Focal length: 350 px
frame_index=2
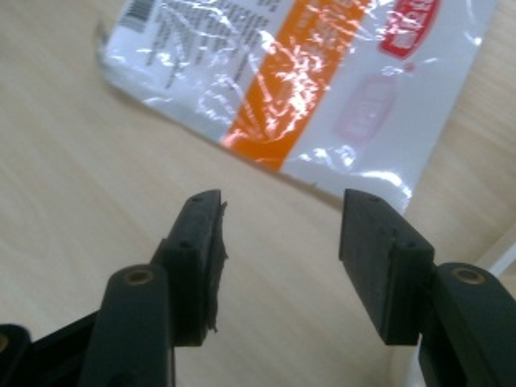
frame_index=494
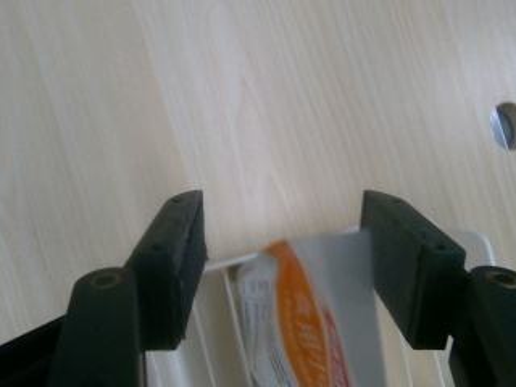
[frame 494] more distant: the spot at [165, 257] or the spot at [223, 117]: The spot at [223, 117].
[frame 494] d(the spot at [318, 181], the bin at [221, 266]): 11 centimetres.
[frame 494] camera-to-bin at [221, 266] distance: 27 centimetres.
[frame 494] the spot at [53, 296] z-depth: 25 centimetres.
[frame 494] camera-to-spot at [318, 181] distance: 30 centimetres.
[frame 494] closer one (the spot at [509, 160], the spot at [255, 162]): The spot at [255, 162].
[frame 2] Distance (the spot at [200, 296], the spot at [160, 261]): 1 centimetre.
